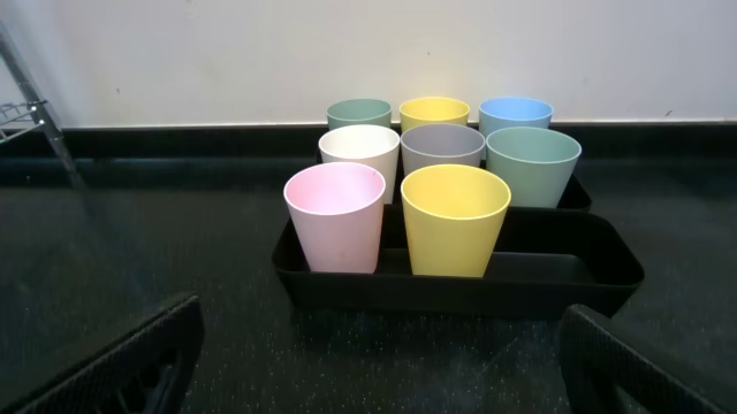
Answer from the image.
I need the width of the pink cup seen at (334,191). 6.4 centimeters
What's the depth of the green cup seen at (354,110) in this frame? 45.7 centimeters
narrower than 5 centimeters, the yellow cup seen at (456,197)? nope
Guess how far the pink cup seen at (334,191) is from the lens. 30.2 centimeters
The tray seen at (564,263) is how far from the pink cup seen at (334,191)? 20.2 centimeters
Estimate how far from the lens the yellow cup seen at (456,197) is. 29.3 centimeters
